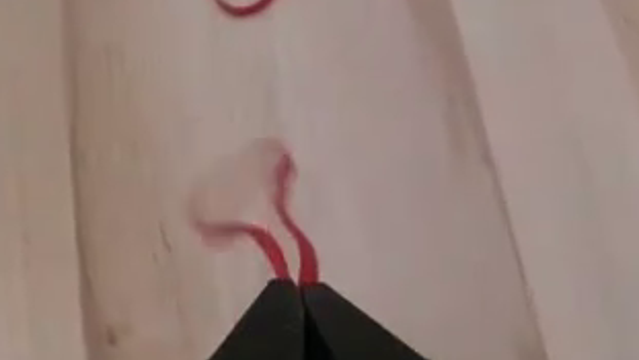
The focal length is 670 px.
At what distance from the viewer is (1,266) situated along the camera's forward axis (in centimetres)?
21.8

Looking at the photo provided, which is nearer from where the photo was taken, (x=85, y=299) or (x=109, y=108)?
(x=85, y=299)

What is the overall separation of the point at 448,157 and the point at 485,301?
4.5 cm

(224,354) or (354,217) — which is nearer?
(224,354)

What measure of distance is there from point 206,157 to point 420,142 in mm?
70

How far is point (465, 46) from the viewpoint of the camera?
225mm

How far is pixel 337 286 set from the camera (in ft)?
0.671

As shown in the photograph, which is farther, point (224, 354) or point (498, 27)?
point (498, 27)

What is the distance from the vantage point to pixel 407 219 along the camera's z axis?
0.209 meters

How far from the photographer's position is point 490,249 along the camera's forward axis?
0.204 metres

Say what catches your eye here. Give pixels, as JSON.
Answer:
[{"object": "thin reddish rubber band", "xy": [266, 206]}]

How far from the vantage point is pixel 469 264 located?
0.203 m

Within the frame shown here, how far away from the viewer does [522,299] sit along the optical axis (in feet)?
0.652

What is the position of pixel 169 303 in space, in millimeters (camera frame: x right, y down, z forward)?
(-48, 40, 208)

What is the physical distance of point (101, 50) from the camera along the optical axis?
239 mm

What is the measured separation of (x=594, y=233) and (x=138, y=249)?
140mm

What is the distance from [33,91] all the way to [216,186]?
3.23 inches

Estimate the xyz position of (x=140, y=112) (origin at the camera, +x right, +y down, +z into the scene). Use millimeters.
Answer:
(-63, -24, 230)
